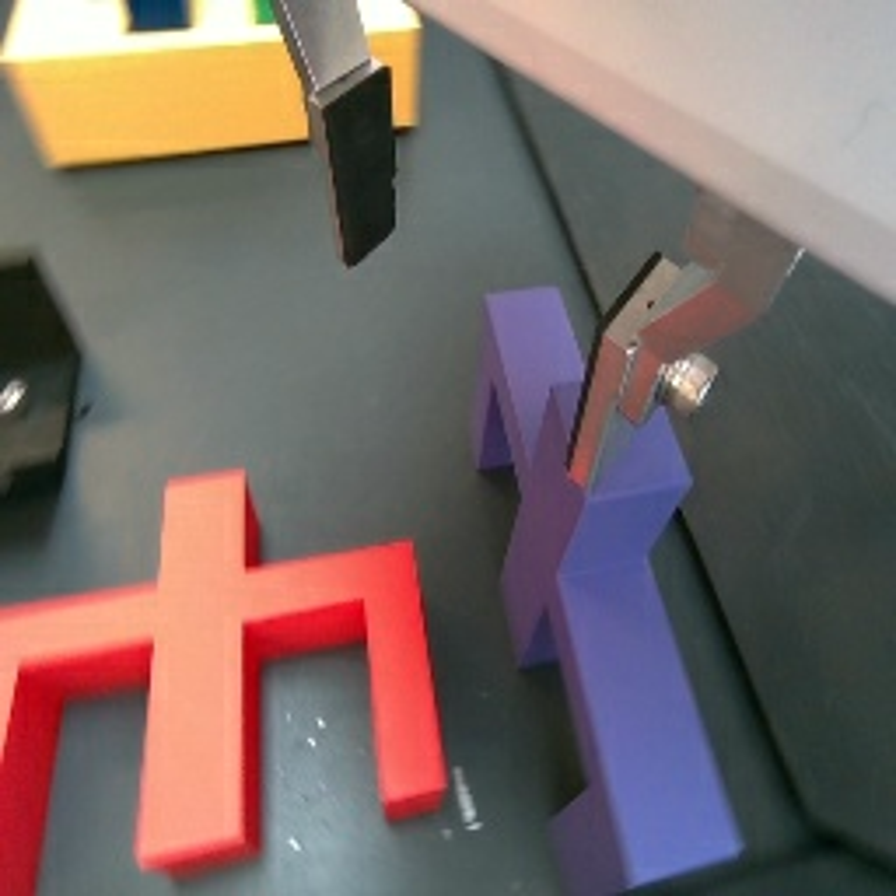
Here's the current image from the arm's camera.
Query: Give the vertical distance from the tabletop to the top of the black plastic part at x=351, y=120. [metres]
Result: 0.143
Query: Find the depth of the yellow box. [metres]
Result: 0.314
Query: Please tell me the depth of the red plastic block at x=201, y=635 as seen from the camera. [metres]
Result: 0.189
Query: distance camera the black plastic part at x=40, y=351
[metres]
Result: 0.264
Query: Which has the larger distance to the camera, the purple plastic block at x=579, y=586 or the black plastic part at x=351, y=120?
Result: purple plastic block
